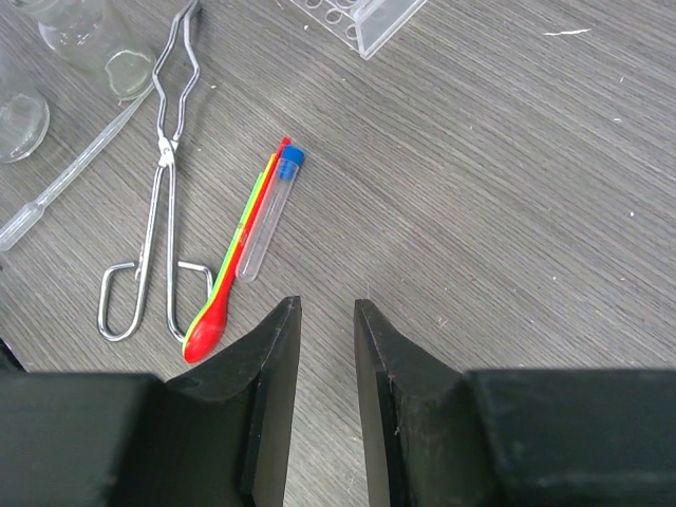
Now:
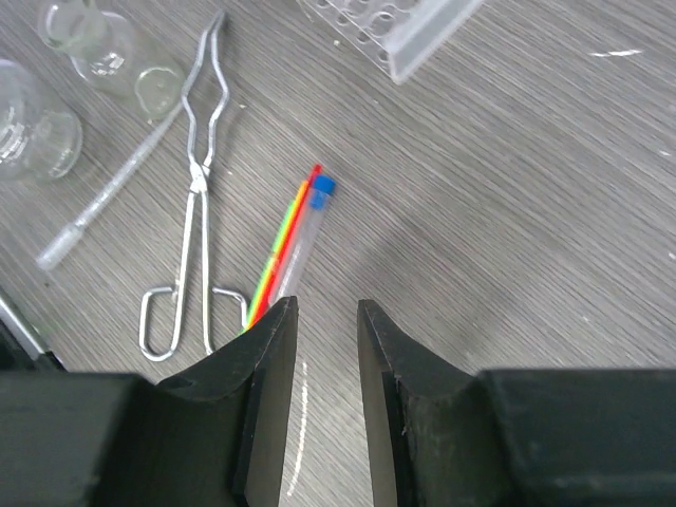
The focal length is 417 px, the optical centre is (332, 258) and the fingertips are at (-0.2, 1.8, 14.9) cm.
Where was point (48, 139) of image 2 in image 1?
[12, 121]
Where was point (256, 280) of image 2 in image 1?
[222, 253]
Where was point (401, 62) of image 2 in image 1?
[368, 40]
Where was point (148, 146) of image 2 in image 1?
[116, 125]
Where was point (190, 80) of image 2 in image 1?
[161, 59]
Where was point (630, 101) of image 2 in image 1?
[582, 74]
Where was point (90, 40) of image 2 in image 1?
[58, 6]
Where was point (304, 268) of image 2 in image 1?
[272, 238]
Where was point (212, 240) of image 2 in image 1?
[179, 215]
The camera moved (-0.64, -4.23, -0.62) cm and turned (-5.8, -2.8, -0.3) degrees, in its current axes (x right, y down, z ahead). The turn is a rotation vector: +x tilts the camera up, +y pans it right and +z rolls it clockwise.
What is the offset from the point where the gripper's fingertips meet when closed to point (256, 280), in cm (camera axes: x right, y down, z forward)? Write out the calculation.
Match in image 1: (222, 253)
Lens distortion: small
Without the rotation = (222, 253) rotated by (5.8, 2.8, 0.3) degrees = (243, 210)
Disparity in y = 210 - 280 = -70 px
Pixels from centre = 210 - 258 = -48 px
Depth = (focal length · move down - pixels from centre · move ahead) / disparity = (417 · (-4.23) - (-48) · (-0.62)) / (-70) = (-1763.91 - 29.76) / (-70) = -1793.67 / (-70) = 25.6 cm
Right of the camera = (x - centre x) · depth / focal length = (256 - 332) · 25.6 / 417 = -4.7 cm
Down from the camera = (y - centre y) · depth / focal length = (280 - 258) · 25.6 / 417 = 1.4 cm
From the fingertips = (right, down, depth) - fingertips = (-4.7, 1.4, 25.6) - (-0.2, 1.8, 14.9) = (-4.5, -0.4, 10.7) cm
Is that point where the fingertips would close? no
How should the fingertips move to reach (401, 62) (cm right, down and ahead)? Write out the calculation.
Match in image 1: (368, 40)
Lens distortion: small
Without the rotation = (368, 40) rotated by (5.8, 2.8, 0.3) degrees = (393, -18)
Disparity in y = -18 - 62 = -80 px
Pixels from centre = -18 - 258 = -276 px
Depth = (focal length · move down - pixels from centre · move ahead) / disparity = (417 · (-4.23) - (-276) · (-0.62)) / (-80) = (-1763.91 - 171.12) / (-80) = -1935.03 / (-80) = 24.2 cm
Right of the camera = (x - centre x) · depth / focal length = (401 - 332) · 24.2 / 417 = 4.0 cm
Down from the camera = (y - centre y) · depth / focal length = (62 - 258) · 24.2 / 417 = -11.4 cm
From the fingertips = (right, down, depth) - fingertips = (4.0, -11.4, 24.2) - (-0.2, 1.8, 14.9) = (4.2, -13.2, 9.3) cm
Is that point where the fingertips would close? no
